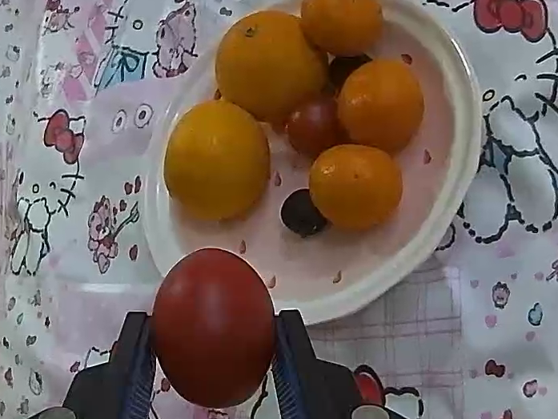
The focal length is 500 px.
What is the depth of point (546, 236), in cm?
17.0
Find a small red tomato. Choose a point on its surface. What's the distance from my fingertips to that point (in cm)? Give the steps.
Where the fingertips would meet: at (217, 338), depth ≈ 12.9 cm
Small red tomato: at (213, 306), depth ≈ 11.2 cm
Ahead = object depth - fingertip depth = 11.2 - 12.9 = -1.7 cm
Right of the fingertips ≈ -0.1 cm
Down from the fingertips ≈ -1.2 cm
Straight-line distance = sqrt(ahead^2 + right^2 + down^2) = sqrt((-1.7)^2 + (-0.1)^2 + (-1.2)^2) = 2.1 cm
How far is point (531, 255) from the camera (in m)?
0.173
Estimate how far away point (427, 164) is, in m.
0.218
